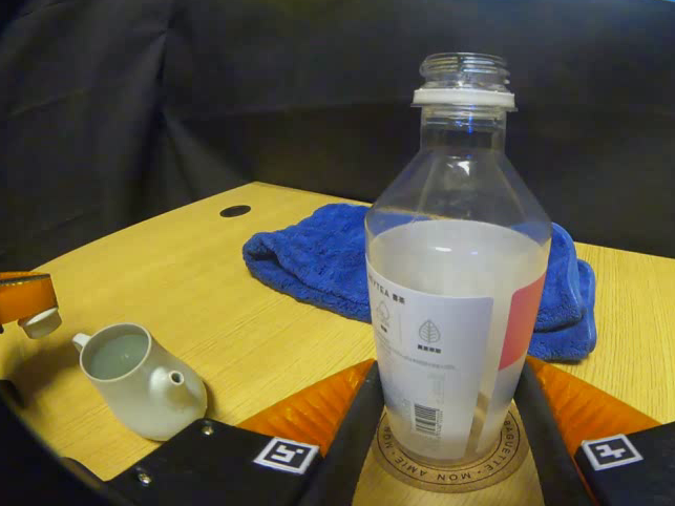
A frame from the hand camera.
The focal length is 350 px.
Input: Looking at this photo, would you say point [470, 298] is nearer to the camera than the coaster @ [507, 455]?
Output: yep
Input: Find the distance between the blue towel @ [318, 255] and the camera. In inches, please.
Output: around 13.8in
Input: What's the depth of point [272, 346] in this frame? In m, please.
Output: around 0.267m
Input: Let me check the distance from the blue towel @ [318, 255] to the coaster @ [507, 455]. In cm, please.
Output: around 26.9cm
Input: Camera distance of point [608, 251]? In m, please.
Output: around 0.310m
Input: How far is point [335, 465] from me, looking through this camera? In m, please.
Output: around 0.076m
